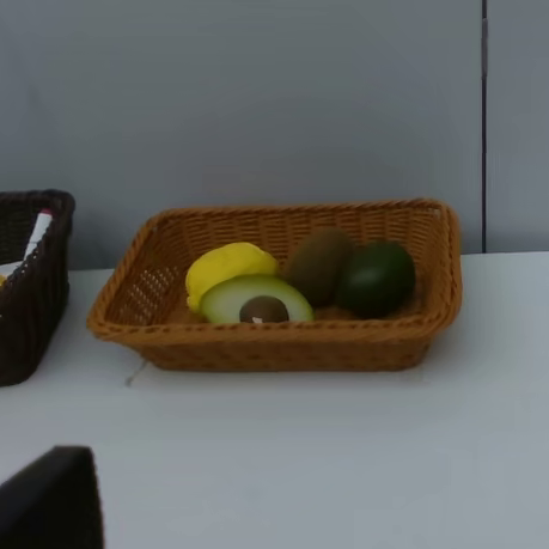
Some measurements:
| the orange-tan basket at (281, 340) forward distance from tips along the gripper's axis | 15 in. |
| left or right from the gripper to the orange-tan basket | Left. |
